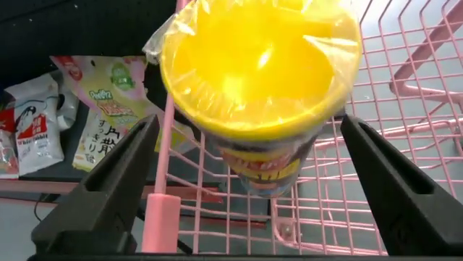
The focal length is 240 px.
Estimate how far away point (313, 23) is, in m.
0.079
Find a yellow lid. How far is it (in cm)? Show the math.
Position in the image: (261, 55)
Endpoints: (161, 70), (357, 70)
Apparent size = 357 - 161 = 196 px
Real size ≈ 6.5 cm
Depth = focal length * real size / apparent size = 240 * 6.5 / 196 = 8.0 cm
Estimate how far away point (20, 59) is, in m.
0.610
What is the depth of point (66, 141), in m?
0.545
